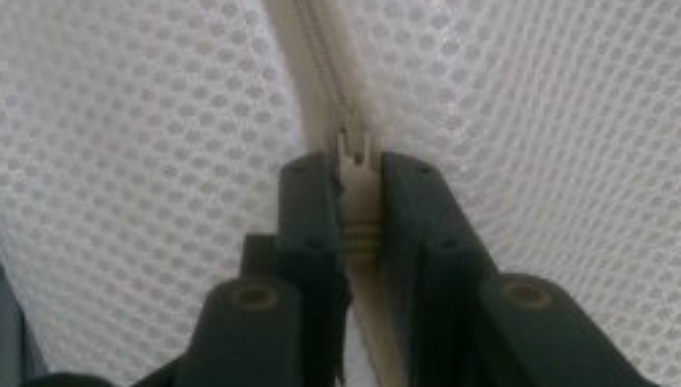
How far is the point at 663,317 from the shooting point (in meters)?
0.12

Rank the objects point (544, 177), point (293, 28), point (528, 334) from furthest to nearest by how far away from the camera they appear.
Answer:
point (544, 177) > point (293, 28) > point (528, 334)

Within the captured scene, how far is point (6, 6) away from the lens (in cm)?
10.1

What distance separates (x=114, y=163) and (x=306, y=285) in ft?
0.15

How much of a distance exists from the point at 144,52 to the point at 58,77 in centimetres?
1.8

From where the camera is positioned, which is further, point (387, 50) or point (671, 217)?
point (671, 217)

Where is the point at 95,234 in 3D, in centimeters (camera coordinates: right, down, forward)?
(-4.3, 0.7, 10.0)

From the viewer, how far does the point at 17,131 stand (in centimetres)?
10.2

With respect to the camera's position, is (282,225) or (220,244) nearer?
(282,225)

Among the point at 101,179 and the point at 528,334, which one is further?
the point at 101,179

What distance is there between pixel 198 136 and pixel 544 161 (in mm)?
64

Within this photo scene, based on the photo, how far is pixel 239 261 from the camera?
9.8 cm

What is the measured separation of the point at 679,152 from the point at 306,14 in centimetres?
7.8

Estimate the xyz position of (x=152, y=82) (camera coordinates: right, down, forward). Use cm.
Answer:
(-3.1, -1.8, 9.4)

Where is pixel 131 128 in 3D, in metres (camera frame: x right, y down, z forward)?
(-0.035, -0.011, 0.095)

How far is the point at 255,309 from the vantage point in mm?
65

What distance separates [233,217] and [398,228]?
0.03m

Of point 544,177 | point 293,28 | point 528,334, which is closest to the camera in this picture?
point 528,334

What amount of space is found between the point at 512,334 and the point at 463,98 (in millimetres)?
48

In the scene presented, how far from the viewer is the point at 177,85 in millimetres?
93

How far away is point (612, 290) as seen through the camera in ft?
0.41

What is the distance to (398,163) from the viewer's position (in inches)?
3.67

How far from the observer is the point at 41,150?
0.10 m
